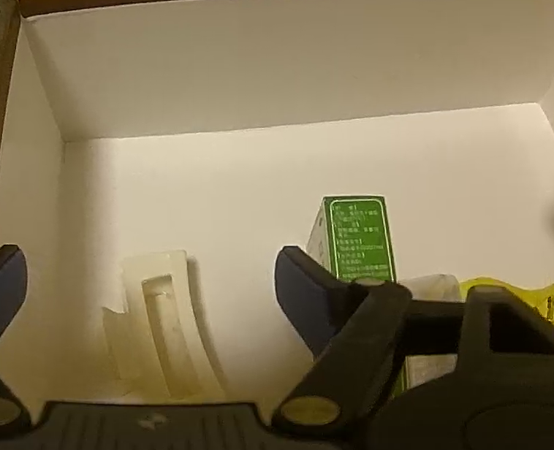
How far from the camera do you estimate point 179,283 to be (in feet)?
0.89

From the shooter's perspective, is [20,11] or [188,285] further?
[188,285]

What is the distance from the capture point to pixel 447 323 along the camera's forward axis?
9.7cm

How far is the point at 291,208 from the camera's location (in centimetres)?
31.0

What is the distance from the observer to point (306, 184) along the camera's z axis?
0.32 meters

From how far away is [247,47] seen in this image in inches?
10.43

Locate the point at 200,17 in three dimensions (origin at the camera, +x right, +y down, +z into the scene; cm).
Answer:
(-3.4, -9.7, 24.0)

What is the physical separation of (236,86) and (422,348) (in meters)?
0.22

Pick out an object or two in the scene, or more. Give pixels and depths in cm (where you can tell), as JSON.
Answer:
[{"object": "small green carton", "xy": [354, 238], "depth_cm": 24.1}, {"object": "yellow packet", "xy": [547, 307]}, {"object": "cream hair clip", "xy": [167, 337], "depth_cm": 26.2}]

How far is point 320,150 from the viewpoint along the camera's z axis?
0.33 metres

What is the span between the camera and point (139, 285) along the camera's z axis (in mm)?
269

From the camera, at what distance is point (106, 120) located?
0.977 ft

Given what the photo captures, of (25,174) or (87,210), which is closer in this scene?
(25,174)

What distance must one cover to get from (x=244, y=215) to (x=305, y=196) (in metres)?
0.04

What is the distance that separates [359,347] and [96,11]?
0.668 feet

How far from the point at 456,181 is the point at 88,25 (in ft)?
0.77

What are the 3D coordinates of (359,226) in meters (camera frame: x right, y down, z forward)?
(0.037, 0.001, 0.245)

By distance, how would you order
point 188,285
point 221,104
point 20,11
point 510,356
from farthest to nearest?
point 221,104 > point 188,285 > point 20,11 > point 510,356
